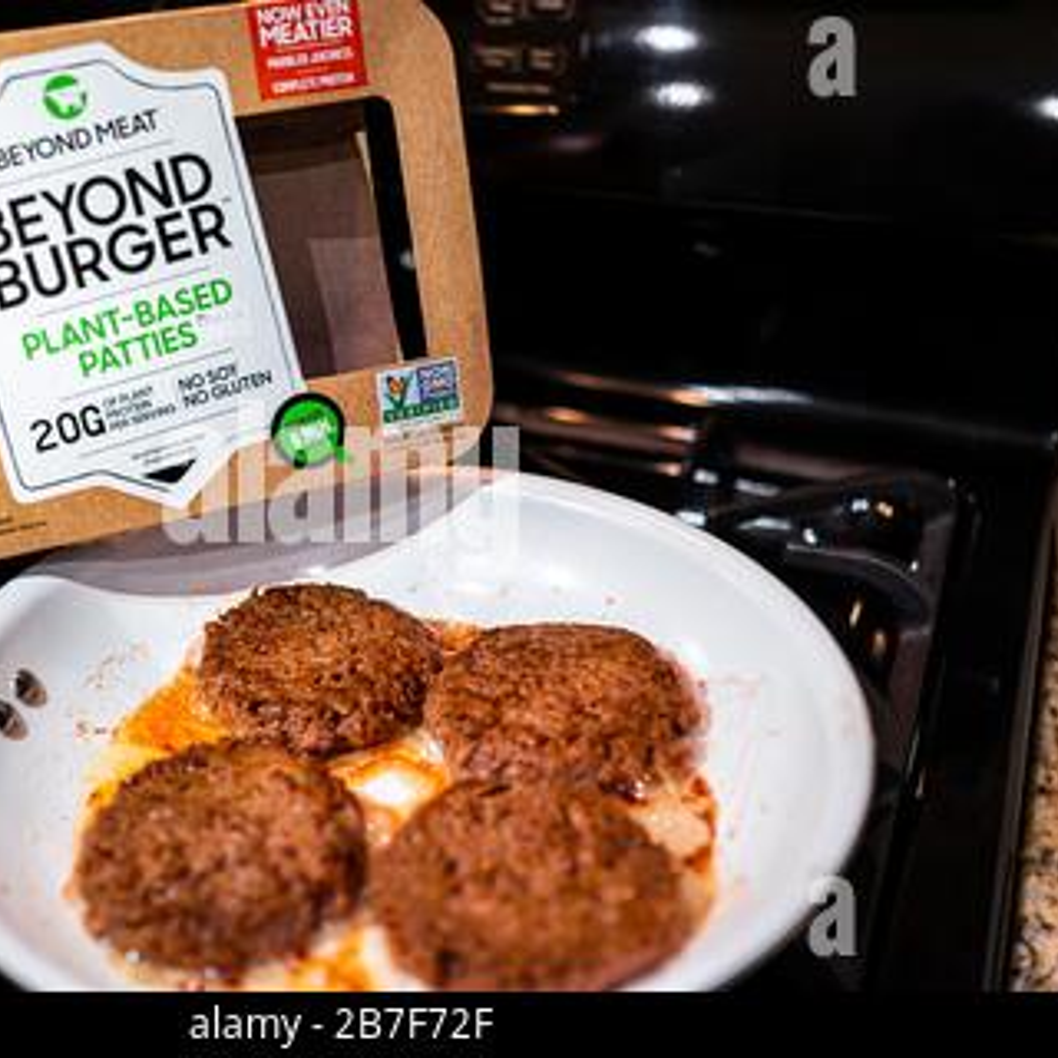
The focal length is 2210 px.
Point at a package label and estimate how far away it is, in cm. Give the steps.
Location: (107, 272)
Endpoints: (44, 54), (176, 504)
Size in pixels = √((176 - 44)² + (504 - 54)²) = 469 px
True size ≈ 15.6 cm
Depth = focal length · true size / size in pixels = 2210 · 15.6 / 469 = 73.5 cm
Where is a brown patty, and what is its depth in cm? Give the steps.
Location: (527, 891)
Endpoints: (371, 884), (692, 900)
Size in pixels = √((692 - 371)² + (900 - 884)²) = 321 px
True size ≈ 9.4 cm
Depth = focal length · true size / size in pixels = 2210 · 9.4 / 321 = 64.7 cm
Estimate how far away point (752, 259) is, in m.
0.895
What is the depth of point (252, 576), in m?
0.811
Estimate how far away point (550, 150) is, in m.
0.894
